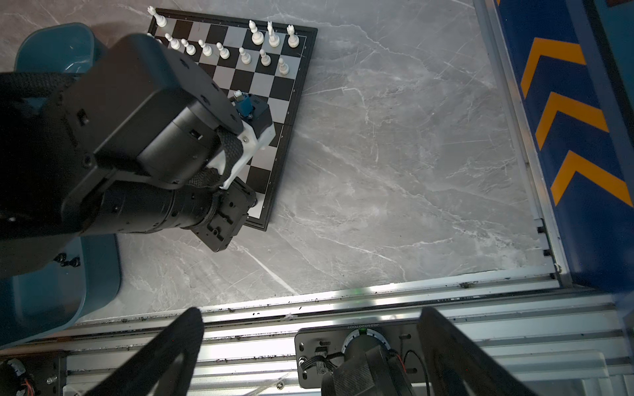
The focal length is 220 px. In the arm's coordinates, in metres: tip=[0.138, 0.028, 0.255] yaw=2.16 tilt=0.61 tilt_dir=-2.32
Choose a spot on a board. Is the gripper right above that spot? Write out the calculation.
Board: pixel (261, 86)
Where the gripper would land: (334, 247)
Gap right in the image: about -0.113 m
Gap up in the image: about 0.244 m
Image right, in the arm's axes = (cos(yaw), sin(yaw)) = (cos(2.16), sin(2.16)) = (-0.556, 0.831)
Image up, in the arm's axes = (-sin(yaw), cos(yaw)) = (-0.831, -0.556)
Move = gap right * image right + gap up * image up = -0.113 * (-0.556, 0.831) + 0.244 * (-0.831, -0.556) = (-0.140, -0.230) m
New position = tip + move = (0.138, 0.028) + (-0.140, -0.230) = (-0.002, -0.202) m
Distance to move = sqrt((-0.140)^2 + (-0.230)^2) = 0.269 m
Lined up (within 0.02 m)? 0.269 >= 0.02, so no
